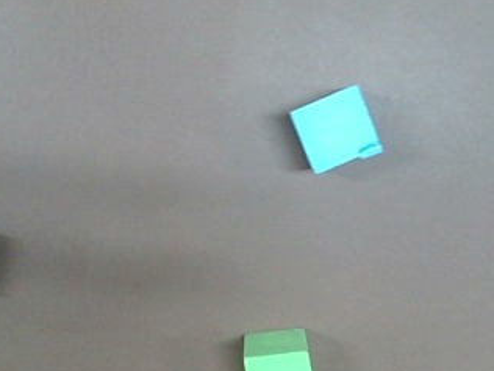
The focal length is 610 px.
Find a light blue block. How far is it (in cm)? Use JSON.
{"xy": [335, 127], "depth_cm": 52.6}
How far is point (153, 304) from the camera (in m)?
0.603
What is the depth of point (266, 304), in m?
0.603
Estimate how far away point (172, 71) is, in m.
0.574
